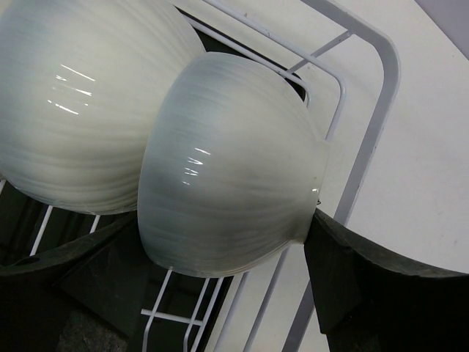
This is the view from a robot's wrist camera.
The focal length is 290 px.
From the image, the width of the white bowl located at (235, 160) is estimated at 7.1 centimeters.
